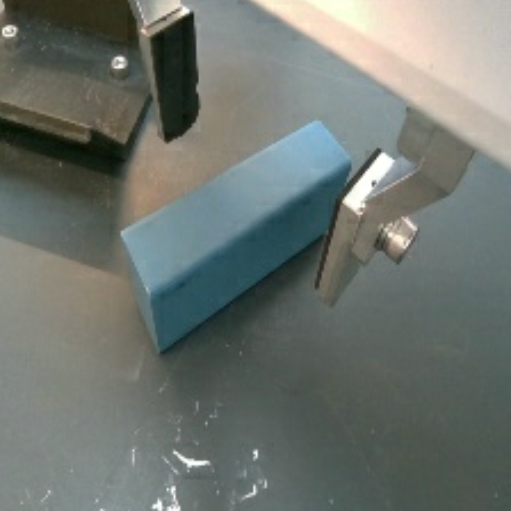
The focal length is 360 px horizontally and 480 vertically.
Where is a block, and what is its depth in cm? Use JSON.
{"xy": [190, 258], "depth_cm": 13.0}
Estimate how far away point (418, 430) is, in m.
0.150
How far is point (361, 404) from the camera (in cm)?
15.3
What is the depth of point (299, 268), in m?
0.180
